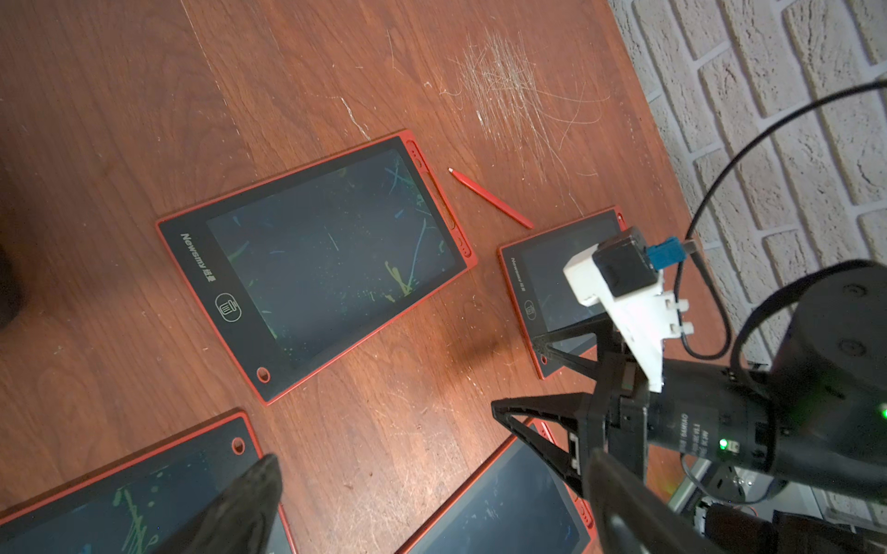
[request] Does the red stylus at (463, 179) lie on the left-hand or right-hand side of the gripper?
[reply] right
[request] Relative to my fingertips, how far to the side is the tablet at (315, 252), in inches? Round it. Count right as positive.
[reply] -4
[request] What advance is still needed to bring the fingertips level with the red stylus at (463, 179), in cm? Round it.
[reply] 27
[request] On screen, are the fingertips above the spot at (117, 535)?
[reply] yes
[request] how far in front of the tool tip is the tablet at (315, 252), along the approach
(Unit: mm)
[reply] 177
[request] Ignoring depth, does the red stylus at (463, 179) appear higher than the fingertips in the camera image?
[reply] yes
